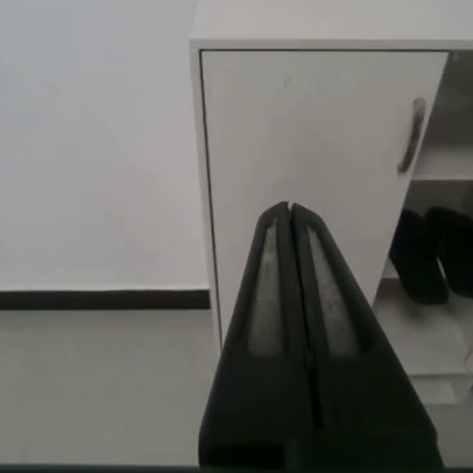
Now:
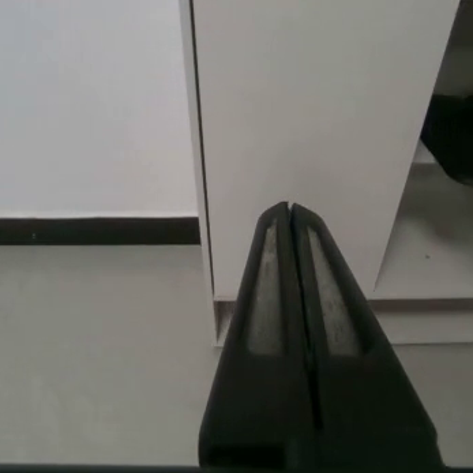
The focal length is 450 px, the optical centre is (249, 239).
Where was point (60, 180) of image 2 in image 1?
[94, 263]
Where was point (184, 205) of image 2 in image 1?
[196, 279]
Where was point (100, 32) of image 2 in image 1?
[132, 162]
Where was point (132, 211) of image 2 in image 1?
[153, 285]
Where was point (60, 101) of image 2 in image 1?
[97, 208]
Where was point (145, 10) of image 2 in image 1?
[169, 148]
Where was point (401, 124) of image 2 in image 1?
[367, 271]
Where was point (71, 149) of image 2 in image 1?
[104, 241]
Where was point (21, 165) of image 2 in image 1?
[61, 252]
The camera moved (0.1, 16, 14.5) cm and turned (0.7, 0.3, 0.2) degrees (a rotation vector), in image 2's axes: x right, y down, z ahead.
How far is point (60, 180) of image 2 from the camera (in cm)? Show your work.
In image 1: (94, 263)
Lens distortion: small
With the camera's turn undone = (94, 263) rotated by (-0.7, -0.3, -0.2) degrees = (91, 269)
Parallax in y = 269 - 180 = 89 px
Pixels from centre = 269 - 239 = 30 px
Depth = (focal length * move down - pixels from centre * move ahead) / parallax = (450 * 16 - 30 * 14.5) / 89 = (7200 - 435) / 89 = 6765 / 89 = 76.0 cm
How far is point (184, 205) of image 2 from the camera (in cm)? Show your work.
In image 1: (196, 279)
Lens distortion: small
With the camera's turn undone = (196, 279) rotated by (-0.7, -0.3, -0.2) degrees = (194, 285)
Parallax in y = 285 - 205 = 80 px
Pixels from centre = 285 - 239 = 46 px
Depth = (focal length * move down - pixels from centre * move ahead) / parallax = (450 * 16 - 46 * 14.5) / 80 = (7200 - 667) / 80 = 6533 / 80 = 81.7 cm
